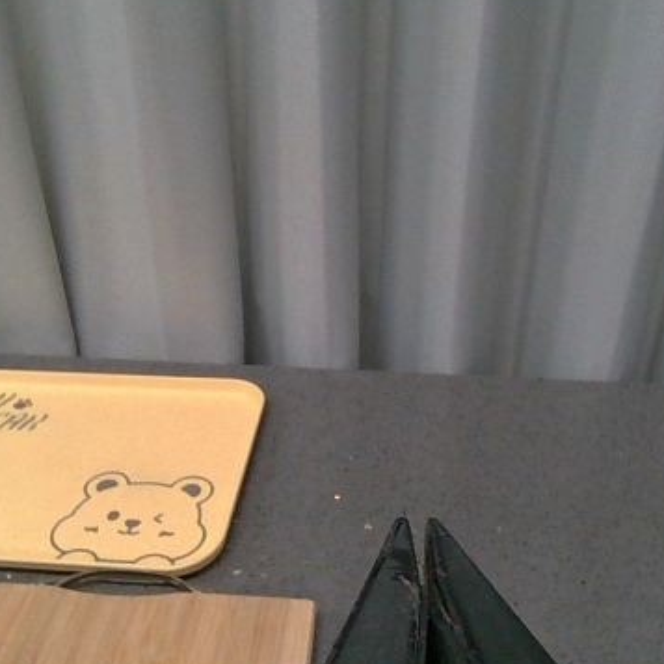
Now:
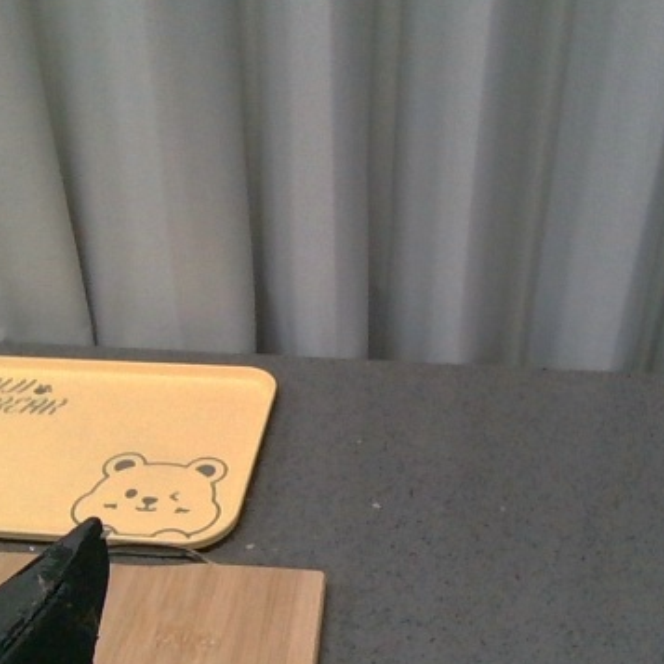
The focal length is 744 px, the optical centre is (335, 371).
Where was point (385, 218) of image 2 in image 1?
[377, 224]
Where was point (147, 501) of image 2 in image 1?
[130, 524]
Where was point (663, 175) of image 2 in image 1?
[662, 180]
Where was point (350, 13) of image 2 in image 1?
[339, 13]
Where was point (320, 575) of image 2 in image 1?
[310, 604]
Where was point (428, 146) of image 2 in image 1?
[421, 150]
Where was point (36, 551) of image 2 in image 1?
[13, 579]
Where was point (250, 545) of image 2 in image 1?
[237, 571]
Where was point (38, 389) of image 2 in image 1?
[17, 404]
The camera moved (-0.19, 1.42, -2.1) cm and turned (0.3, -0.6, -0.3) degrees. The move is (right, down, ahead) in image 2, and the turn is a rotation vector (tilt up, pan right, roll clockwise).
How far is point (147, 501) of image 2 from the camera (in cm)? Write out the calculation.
In image 1: (130, 524)
Lens distortion: small
Corrected for the turn = (130, 524) rotated by (-0.3, 0.6, 0.3) degrees = (137, 527)
Disparity in y = 527 - 501 = 26 px
Pixels from centre = 527 - 371 = 156 px
Depth = (focal length * move down - pixels from centre * move ahead) / disparity = (744 * 1.42 - 156 * (-2.1)) / 26 = (1056.48 - (-327.6)) / 26 = 1384.08 / 26 = 53.2 cm
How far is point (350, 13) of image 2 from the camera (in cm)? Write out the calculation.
In image 1: (339, 13)
Lens distortion: small
Corrected for the turn = (339, 13) rotated by (-0.3, 0.6, 0.3) degrees = (349, 18)
Disparity in y = 18 - 13 = 5 px, too small to triangulate
Estimated depth ~ 57.7 cm
